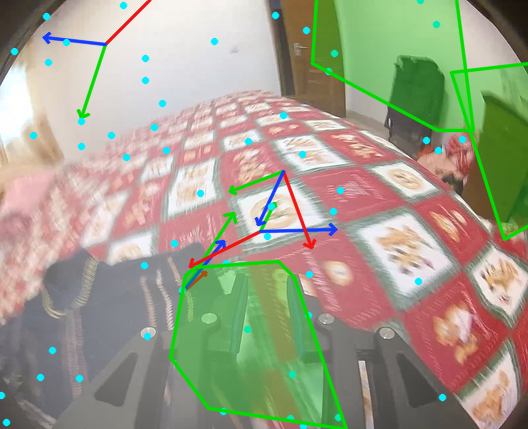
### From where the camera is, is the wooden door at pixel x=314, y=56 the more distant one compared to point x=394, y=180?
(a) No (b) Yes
(b)

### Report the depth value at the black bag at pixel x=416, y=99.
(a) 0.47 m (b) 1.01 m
(b)

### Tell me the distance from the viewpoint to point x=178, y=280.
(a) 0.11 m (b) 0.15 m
(b)

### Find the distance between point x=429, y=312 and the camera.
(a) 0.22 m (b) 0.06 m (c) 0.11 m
(c)

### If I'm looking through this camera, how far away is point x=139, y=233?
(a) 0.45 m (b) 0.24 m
(b)

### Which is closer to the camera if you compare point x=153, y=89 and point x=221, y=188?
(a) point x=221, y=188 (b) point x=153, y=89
(a)

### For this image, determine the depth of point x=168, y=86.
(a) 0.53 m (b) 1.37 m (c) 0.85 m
(b)

